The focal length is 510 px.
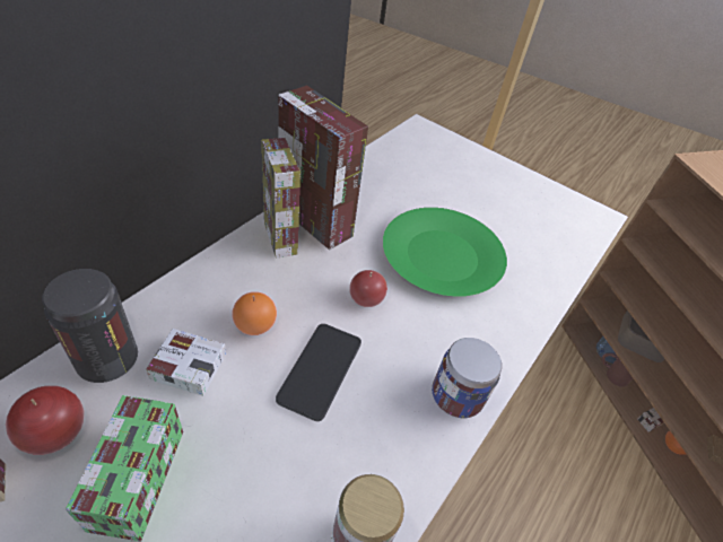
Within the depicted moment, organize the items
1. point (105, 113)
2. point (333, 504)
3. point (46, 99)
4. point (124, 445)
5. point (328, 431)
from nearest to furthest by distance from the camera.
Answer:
point (124, 445)
point (333, 504)
point (328, 431)
point (46, 99)
point (105, 113)

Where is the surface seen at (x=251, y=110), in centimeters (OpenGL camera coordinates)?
(-24.8, 36.2, -115.3)

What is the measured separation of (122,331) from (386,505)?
1.302 feet

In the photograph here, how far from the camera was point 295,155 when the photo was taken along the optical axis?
0.857 metres

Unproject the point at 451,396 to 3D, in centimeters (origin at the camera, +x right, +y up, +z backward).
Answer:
(12.1, -16.9, -68.9)

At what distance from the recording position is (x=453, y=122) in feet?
8.304

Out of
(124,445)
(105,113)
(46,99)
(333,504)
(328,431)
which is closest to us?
(124,445)

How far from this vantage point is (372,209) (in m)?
1.009

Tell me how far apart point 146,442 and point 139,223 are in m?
0.609

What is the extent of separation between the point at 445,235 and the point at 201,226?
597mm

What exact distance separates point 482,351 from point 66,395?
0.522m

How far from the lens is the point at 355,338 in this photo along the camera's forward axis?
78.4 centimetres

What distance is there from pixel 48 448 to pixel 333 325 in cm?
40.2

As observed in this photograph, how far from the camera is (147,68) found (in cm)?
89.1

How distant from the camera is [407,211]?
983 mm

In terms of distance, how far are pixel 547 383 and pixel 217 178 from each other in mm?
1110

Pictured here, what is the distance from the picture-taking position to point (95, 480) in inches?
21.19

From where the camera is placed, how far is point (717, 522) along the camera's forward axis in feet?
4.291

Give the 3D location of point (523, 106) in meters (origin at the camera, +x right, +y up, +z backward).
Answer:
(0.862, 0.874, -2.725)

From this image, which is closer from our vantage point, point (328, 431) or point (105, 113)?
point (328, 431)

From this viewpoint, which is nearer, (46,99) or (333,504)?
(333,504)

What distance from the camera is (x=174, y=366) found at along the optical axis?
0.695 meters

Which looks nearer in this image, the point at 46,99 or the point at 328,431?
the point at 328,431
